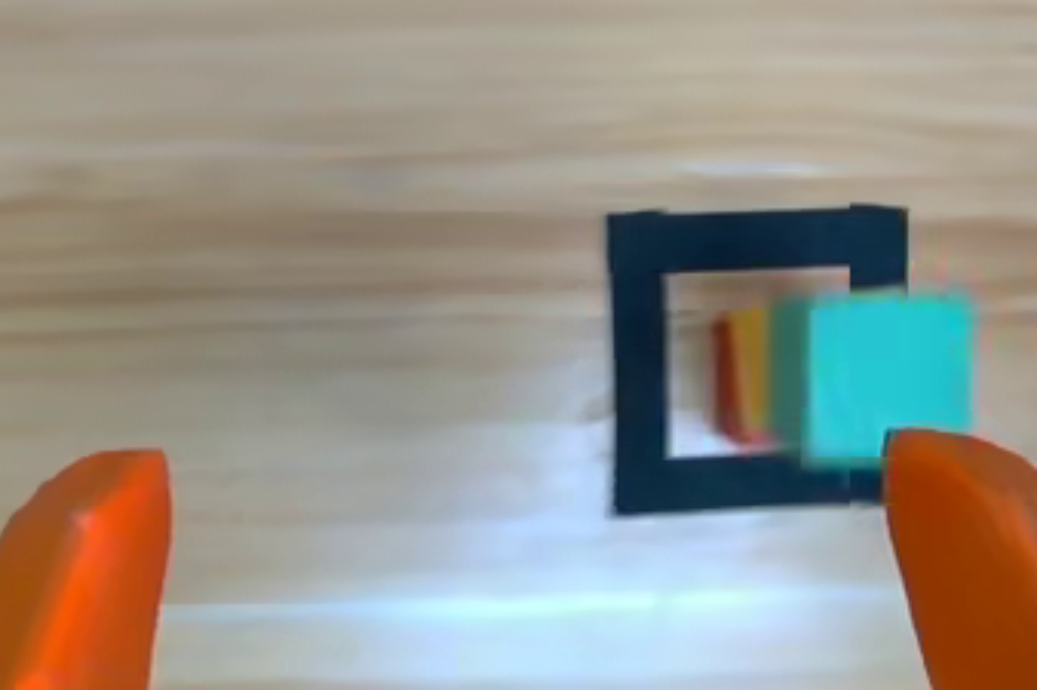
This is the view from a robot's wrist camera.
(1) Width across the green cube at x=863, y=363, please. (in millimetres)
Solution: 52 mm
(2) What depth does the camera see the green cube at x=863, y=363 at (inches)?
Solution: 12.5 in
